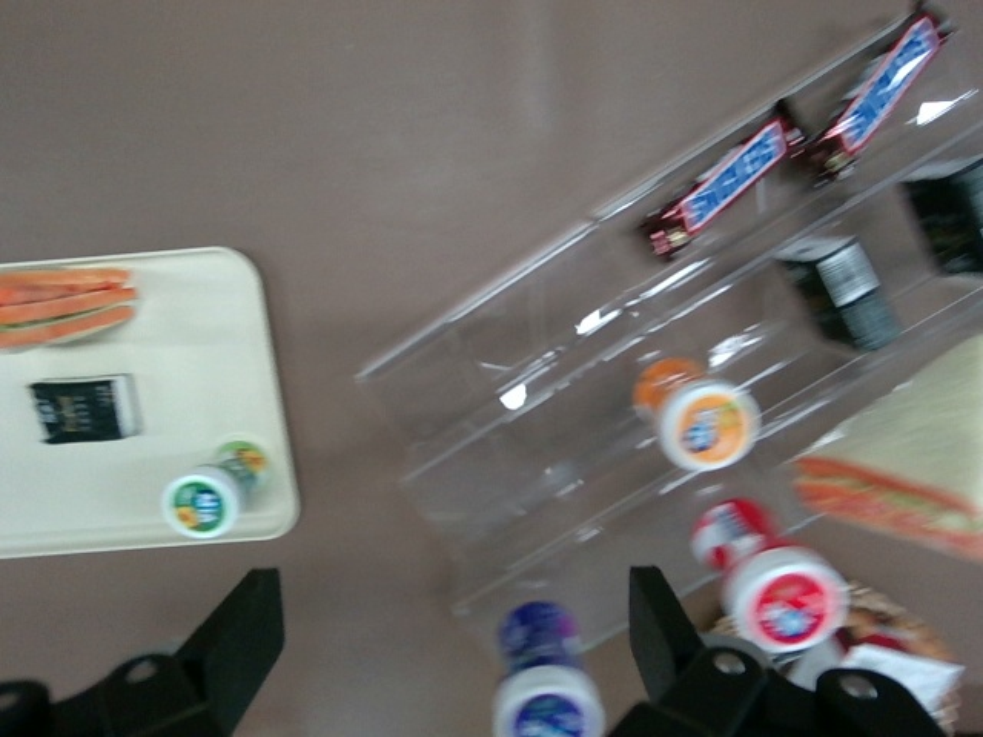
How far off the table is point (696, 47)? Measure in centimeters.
0.0
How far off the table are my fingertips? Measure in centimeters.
36.8
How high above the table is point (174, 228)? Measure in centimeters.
0.0
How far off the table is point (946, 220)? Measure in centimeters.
12.0
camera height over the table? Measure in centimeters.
50.8
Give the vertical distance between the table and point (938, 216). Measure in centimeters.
11.4
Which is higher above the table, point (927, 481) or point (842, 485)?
point (927, 481)
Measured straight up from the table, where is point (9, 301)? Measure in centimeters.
9.0
